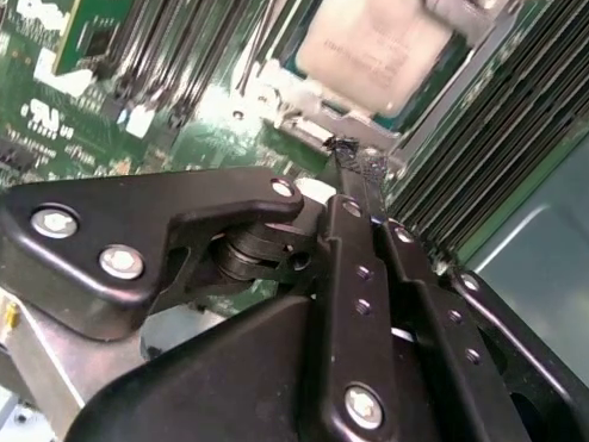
In camera coordinates, pixel column 543, row 408 has a depth of 95 mm.
From the viewpoint of this photo, pixel column 6, row 419 is 161 mm away.
Comparing how far pixel column 519, row 232 and pixel column 305, row 244 are from the camera, the nearer is pixel column 305, row 244.
The additional distance from the camera to pixel column 529, row 200, beyond pixel column 161, row 368, is 128 mm.
